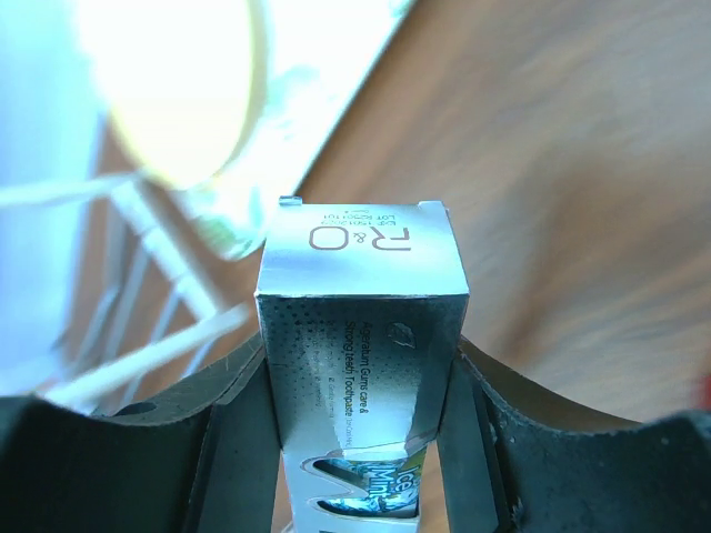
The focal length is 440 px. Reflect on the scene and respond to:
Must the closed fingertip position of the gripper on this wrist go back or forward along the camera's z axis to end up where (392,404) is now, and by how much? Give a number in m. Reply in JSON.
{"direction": "back", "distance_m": 0.035}

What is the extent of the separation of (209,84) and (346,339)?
0.964ft

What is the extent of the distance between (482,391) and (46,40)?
0.527m

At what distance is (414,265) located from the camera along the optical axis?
3.90 inches

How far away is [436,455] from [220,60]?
0.320m

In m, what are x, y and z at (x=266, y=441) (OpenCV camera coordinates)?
(-0.024, 0.041, 0.105)

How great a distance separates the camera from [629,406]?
220mm

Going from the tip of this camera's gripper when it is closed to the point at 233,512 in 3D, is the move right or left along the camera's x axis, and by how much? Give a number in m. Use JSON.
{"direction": "left", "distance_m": 0.023}

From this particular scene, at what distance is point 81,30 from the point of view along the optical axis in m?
0.423

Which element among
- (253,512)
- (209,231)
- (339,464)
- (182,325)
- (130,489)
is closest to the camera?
(130,489)

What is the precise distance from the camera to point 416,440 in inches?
4.93

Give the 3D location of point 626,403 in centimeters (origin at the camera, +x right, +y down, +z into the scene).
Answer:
(13.4, 6.6, 22.1)

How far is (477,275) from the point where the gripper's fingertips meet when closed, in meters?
0.121

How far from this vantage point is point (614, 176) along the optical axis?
19.4cm

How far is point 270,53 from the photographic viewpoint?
0.285 metres

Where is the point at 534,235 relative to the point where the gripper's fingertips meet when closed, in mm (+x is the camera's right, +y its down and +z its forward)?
(89, -37, 74)

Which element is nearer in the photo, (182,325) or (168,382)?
(182,325)

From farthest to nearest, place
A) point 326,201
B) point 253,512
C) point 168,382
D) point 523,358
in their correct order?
point 168,382 → point 326,201 → point 523,358 → point 253,512

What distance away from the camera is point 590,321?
21.9 centimetres

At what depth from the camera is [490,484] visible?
0.074 m

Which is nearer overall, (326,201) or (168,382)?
(326,201)

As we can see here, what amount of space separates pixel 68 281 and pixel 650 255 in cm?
75.5

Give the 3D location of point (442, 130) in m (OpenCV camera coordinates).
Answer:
(0.043, -0.078, 0.237)

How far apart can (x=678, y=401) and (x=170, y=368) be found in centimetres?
51.1

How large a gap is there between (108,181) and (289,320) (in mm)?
395

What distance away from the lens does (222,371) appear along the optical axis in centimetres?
9.5

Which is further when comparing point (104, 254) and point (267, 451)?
point (104, 254)
